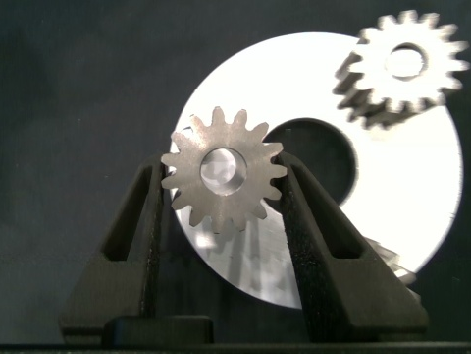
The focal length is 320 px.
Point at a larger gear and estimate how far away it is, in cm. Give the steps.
Location: (225, 202)
Edge pixels: (176, 170), (286, 170)
Apparent size = 286 - 176 = 110 px
Actual size ≈ 3.6 cm
Distance from the camera = focal length × actual size / apparent size = 320 × 3.6 / 110 = 10.5 cm
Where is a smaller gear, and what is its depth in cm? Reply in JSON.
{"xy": [396, 80], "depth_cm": 12.8}
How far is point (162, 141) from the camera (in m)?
0.182
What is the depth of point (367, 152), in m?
0.151
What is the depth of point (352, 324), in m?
0.063
